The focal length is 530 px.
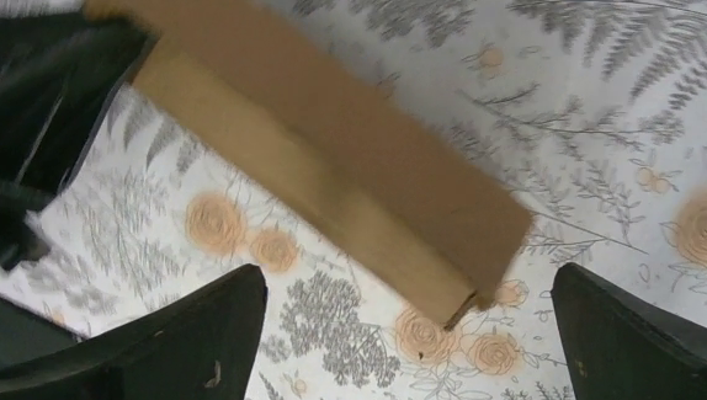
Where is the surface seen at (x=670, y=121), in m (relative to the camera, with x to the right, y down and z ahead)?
(0.168, -0.042, 0.266)

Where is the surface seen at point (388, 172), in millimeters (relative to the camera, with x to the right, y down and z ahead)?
(13, -10, 191)

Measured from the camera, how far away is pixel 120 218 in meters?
0.356

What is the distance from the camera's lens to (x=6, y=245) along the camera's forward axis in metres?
0.199

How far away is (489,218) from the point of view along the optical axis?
0.194 metres

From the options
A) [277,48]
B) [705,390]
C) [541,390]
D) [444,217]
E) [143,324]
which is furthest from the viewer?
[541,390]

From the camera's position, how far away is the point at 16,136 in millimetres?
200

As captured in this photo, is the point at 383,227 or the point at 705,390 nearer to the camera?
the point at 705,390

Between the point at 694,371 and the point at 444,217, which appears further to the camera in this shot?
the point at 444,217

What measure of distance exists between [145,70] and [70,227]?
179 millimetres

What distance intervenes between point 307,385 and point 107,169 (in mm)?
186

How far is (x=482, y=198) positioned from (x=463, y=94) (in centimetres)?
10.9

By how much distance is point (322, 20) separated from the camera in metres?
0.304

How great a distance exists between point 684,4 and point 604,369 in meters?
0.234

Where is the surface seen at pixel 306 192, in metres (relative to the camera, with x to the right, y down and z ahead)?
(-0.019, -0.003, 0.224)

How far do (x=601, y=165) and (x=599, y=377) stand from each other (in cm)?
19.8

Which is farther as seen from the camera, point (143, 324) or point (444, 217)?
point (444, 217)

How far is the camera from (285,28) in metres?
0.222

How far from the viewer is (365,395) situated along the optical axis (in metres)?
0.335

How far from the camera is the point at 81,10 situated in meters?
0.207

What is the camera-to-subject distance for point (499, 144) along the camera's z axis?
291 mm

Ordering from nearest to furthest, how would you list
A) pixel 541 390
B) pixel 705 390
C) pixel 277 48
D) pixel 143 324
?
pixel 705 390 → pixel 143 324 → pixel 277 48 → pixel 541 390

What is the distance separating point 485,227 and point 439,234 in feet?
0.069
